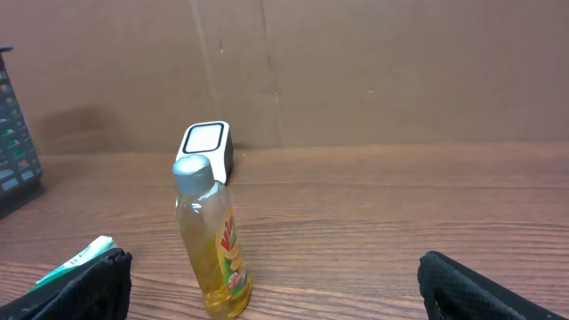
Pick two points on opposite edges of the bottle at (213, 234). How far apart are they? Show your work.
Real size ≈ 4.5 cm
Edges: (184, 243), (235, 229)
Apparent size = √((235 − 184)² + (243 − 229)²) = 53 px
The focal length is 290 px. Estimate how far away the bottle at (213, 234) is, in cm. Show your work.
Depth = focal length × real size ÷ apparent size = 290 × 4.5 ÷ 53 = 24.6 cm
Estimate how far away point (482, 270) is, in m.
0.295
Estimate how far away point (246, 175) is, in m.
0.555
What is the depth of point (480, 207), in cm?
38.4
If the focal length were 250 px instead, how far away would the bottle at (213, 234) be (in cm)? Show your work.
Depth = focal length × real size ÷ apparent size = 250 × 4.5 ÷ 53 = 21.2 cm
